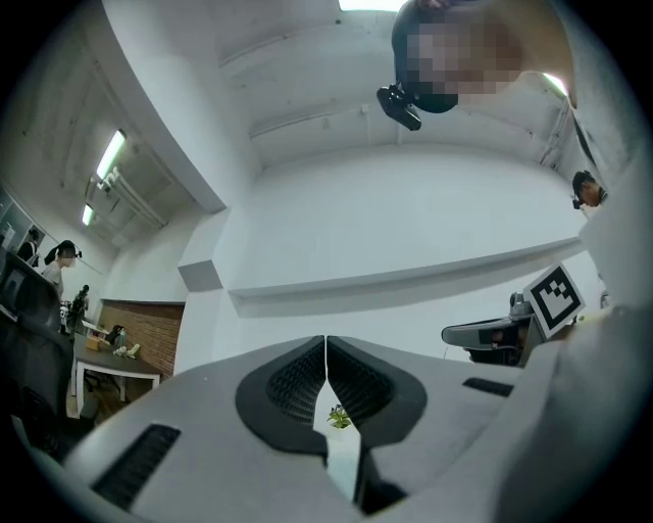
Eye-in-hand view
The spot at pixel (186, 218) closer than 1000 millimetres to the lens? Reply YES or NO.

NO

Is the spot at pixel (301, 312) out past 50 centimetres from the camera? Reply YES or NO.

YES

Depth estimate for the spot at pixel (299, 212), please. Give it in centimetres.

Depth: 115.1 centimetres.

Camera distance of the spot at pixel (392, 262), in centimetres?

80.1 centimetres, roughly.

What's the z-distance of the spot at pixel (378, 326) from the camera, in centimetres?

I'd estimate 79.4 centimetres.

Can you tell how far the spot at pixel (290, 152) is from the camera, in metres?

The camera is 1.657 metres from the spot at pixel (290, 152).

